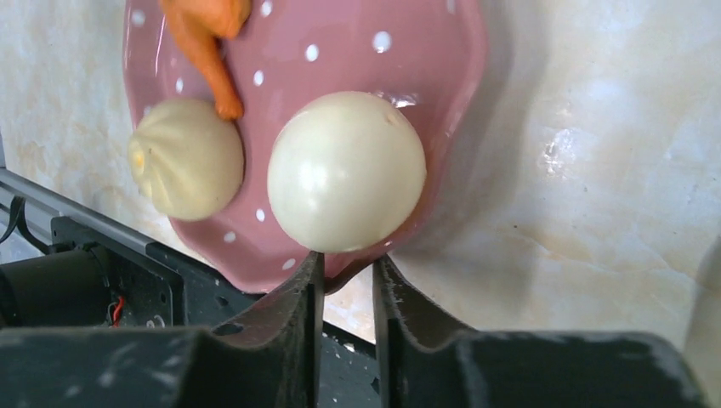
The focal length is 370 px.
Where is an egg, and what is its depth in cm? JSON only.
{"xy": [346, 166], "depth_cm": 9.9}
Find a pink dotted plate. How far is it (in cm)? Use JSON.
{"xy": [399, 48], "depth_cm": 12.8}
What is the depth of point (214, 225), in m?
0.192
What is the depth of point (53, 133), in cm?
33.5
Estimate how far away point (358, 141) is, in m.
0.100
